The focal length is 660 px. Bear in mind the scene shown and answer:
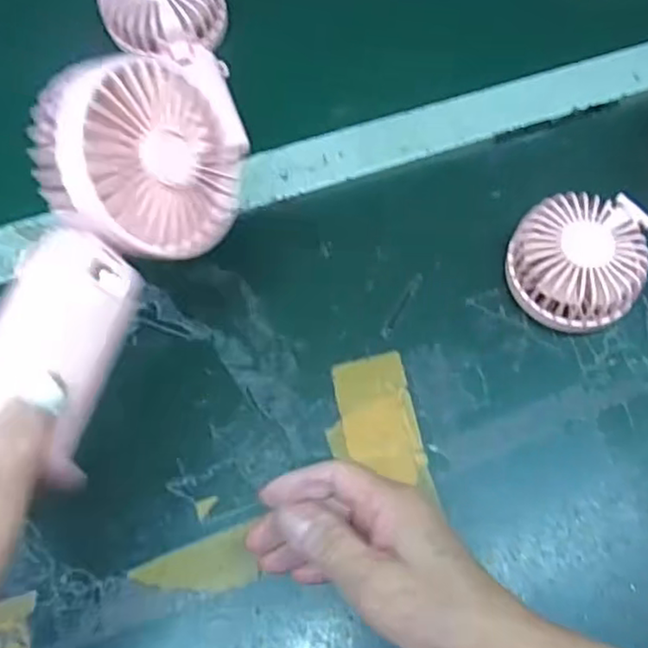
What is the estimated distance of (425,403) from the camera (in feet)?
1.32

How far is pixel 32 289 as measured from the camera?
0.900ft

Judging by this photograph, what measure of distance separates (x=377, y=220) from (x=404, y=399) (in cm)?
13.0

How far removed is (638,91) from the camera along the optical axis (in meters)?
0.48

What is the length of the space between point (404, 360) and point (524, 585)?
0.15 m

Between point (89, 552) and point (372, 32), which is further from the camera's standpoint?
point (372, 32)

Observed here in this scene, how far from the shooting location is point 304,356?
0.42m

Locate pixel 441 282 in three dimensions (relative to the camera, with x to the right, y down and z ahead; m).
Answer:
(0.080, -0.028, 0.435)

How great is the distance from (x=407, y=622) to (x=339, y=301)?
21.9 centimetres

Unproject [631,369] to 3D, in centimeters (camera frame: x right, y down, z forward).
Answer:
(20.0, 2.9, 40.3)

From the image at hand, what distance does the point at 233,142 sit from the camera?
0.47m

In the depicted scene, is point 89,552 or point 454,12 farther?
point 454,12

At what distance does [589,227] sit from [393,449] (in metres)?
0.19

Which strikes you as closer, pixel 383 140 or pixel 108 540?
pixel 108 540

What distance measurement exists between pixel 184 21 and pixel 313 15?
5.95 inches

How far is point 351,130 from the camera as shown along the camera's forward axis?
1.584 feet

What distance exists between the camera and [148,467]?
0.40 m

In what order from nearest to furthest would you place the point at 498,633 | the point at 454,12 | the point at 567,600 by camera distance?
the point at 498,633, the point at 567,600, the point at 454,12

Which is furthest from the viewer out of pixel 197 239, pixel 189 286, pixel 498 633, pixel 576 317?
pixel 189 286

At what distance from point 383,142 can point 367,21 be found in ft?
0.58

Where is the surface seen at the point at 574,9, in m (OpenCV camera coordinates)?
(0.216, -0.270, 0.537)

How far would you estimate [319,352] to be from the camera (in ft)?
1.39

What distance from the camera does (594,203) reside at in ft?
1.33
